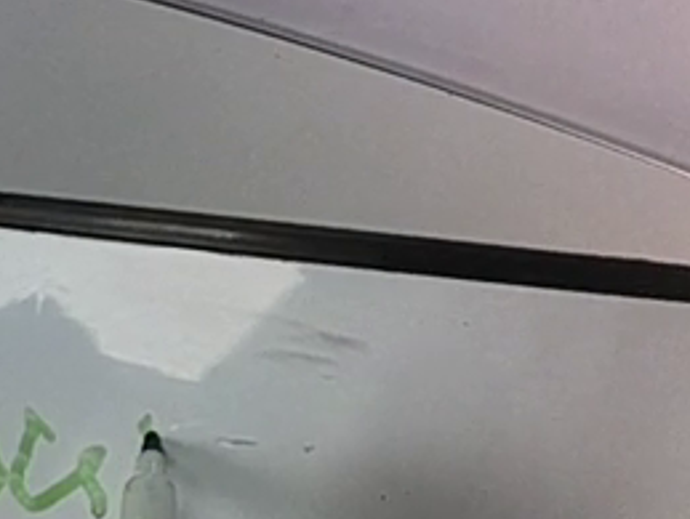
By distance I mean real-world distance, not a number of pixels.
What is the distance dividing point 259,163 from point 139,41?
0.160m

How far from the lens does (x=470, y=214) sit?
18.59 inches

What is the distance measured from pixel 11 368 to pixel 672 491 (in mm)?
110

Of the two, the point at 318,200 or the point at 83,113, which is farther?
the point at 83,113

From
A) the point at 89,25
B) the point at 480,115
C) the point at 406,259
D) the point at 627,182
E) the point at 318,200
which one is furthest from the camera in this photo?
the point at 89,25

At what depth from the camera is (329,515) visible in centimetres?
14.2

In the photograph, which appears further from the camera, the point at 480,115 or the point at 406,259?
the point at 480,115

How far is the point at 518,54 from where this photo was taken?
58.0cm

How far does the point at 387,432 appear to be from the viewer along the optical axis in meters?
0.140

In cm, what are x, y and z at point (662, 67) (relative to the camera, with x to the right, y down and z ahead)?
(19.8, -11.3, 53.7)

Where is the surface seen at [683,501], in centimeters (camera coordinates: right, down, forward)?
(5.7, 4.0, 14.3)

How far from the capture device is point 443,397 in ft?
0.458

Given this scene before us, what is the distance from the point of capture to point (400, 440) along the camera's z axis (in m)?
0.140

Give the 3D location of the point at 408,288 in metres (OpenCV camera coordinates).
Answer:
(0.010, 0.004, 0.138)

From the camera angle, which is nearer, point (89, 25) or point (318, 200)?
point (318, 200)

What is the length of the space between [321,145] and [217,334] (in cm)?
37.5

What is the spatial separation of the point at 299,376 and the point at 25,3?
0.562m

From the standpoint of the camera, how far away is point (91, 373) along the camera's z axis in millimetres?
140

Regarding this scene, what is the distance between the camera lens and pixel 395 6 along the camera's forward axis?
601mm

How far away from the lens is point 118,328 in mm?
139

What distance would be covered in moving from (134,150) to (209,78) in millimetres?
88

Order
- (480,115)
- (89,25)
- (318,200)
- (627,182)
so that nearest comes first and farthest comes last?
(318,200), (627,182), (480,115), (89,25)

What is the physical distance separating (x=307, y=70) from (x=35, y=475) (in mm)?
457
